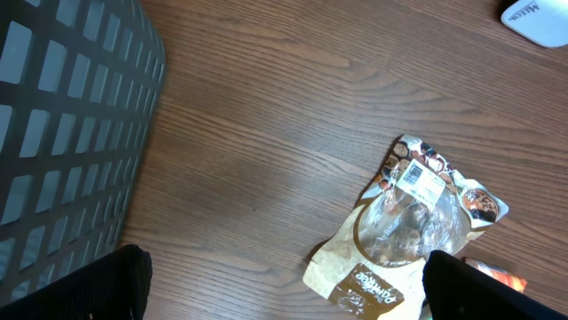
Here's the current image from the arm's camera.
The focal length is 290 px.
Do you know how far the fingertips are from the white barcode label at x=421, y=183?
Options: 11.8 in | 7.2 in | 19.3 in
11.8 in
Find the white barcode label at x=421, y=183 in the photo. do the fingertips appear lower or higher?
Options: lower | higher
lower
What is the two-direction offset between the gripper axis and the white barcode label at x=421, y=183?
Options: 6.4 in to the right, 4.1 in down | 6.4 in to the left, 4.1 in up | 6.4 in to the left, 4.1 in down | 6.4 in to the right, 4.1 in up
6.4 in to the right, 4.1 in down
